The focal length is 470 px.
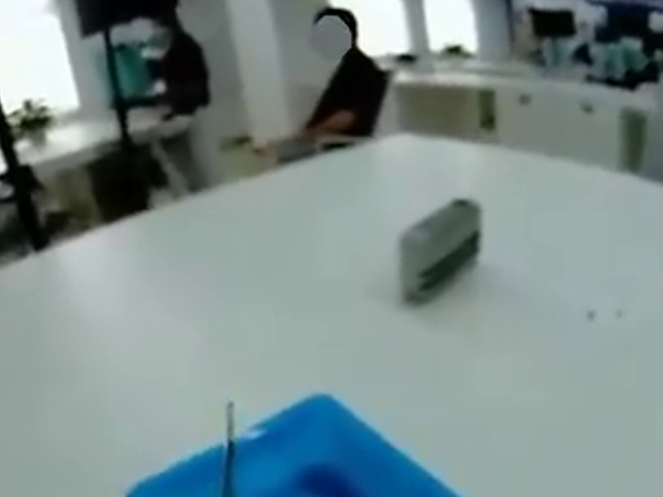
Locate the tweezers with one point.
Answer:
[228, 478]

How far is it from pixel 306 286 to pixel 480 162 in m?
0.582

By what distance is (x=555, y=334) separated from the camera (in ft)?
1.239

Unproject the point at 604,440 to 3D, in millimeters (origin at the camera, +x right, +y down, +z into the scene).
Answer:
(197, 123, 262)

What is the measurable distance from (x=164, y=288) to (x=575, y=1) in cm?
608.5

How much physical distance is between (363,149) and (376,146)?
0.038 meters

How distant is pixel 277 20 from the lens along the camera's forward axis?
3466 millimetres

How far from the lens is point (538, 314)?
0.408 meters

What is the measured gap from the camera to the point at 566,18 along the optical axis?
4.131 meters

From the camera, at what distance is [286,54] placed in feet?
11.839

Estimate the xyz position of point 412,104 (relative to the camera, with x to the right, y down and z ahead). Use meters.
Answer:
(0.662, -1.103, 3.482)

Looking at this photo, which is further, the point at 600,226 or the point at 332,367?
the point at 600,226

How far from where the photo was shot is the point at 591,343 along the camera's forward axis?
0.360 metres

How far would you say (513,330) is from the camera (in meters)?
0.389

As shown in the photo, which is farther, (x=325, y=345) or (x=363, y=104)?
(x=363, y=104)

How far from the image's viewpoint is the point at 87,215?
8.338ft

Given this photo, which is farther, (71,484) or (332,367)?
(332,367)

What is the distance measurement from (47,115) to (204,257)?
8.622 feet
